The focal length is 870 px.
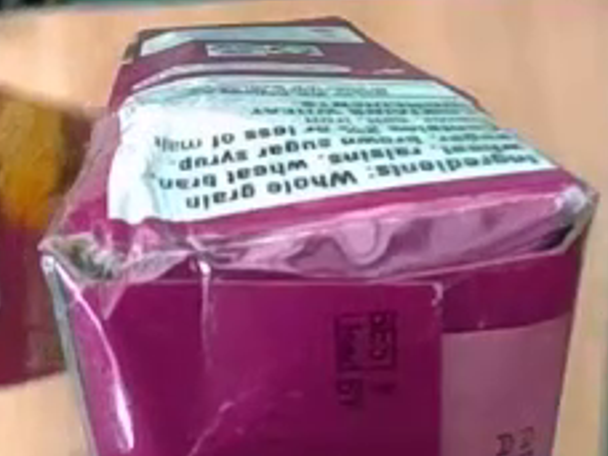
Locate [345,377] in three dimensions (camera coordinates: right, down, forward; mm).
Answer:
(3, 12, 68)

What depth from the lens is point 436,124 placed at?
0.272 ft

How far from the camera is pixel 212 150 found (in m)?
0.077

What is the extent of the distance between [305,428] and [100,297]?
0.064ft

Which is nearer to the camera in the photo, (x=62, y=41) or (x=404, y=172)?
(x=404, y=172)

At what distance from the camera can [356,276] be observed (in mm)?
66

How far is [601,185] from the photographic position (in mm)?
234

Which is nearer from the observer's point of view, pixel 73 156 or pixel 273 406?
pixel 273 406

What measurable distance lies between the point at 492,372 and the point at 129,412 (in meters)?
0.029

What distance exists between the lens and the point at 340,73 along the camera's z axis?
9.7cm

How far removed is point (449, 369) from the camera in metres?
0.069

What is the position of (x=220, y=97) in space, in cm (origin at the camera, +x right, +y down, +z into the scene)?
(-0.9, -1.3, 8.8)

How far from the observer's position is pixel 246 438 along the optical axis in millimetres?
68

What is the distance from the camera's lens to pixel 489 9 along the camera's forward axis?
0.794 ft

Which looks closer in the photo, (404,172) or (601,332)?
(404,172)

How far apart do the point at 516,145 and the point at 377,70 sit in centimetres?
2.4

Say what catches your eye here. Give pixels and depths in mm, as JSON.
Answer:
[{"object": "pink cereal box", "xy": [329, 364], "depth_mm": 67}]

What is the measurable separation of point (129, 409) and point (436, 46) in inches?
7.69
